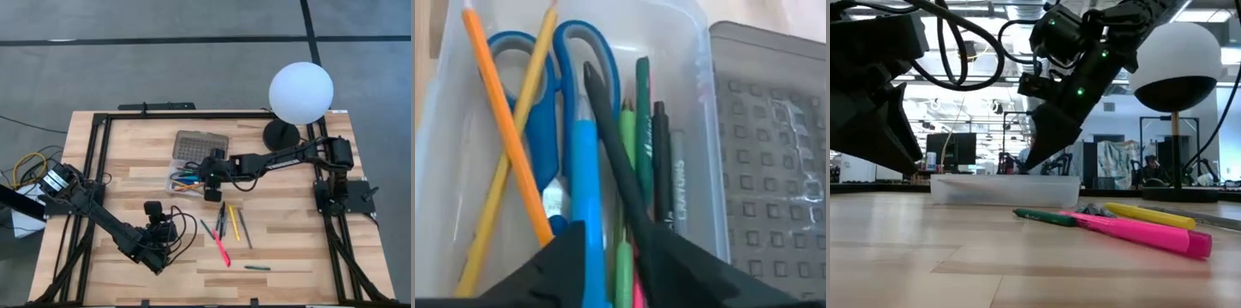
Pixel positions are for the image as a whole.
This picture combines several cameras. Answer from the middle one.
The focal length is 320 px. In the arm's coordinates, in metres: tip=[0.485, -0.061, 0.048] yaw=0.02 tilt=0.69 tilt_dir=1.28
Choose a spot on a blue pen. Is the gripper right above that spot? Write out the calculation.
Blue pen: at (585, 186)
Where the gripper would land: (593, 241)
Gap right in the picture ~ -0.004 m
Gap up in the picture ~ 0.024 m
Picture right, in the arm's axes = (cos(yaw), sin(yaw)) = (cos(0.02), sin(0.02)) = (1.000, 0.020)
Picture up, in the arm's axes = (-sin(yaw), cos(yaw)) = (-0.020, 1.000)
Move = gap right * picture right + gap up * picture up = -0.004 * (1.000, 0.020) + 0.024 * (-0.020, 1.000) = (-0.004, 0.024) m
Target = tip + move = (0.485, -0.061) + (-0.004, 0.024) = (0.481, -0.037) m
Distance to move = sqrt((-0.004)**2 + 0.024**2) = 0.024 m
Lined up (within 0.02 m)? 0.024 >= 0.02, so no
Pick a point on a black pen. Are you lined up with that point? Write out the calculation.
Black pen: at (613, 147)
Where the gripper would land: (593, 241)
Gap right in the picture ~ 0.011 m
Gap up in the picture ~ 0.045 m
Picture right, in the arm's axes = (cos(yaw), sin(yaw)) = (cos(0.02), sin(0.02)) = (1.000, 0.020)
Picture up, in the arm's axes = (-sin(yaw), cos(yaw)) = (-0.020, 1.000)
Move = gap right * picture right + gap up * picture up = 0.011 * (1.000, 0.020) + 0.045 * (-0.020, 1.000) = (0.010, 0.045) m
Target = tip + move = (0.485, -0.061) + (0.010, 0.045) = (0.495, -0.016) m
Distance to move = sqrt(0.010**2 + 0.045**2) = 0.046 m
Lined up (within 0.02 m)? 0.046 >= 0.02, so no
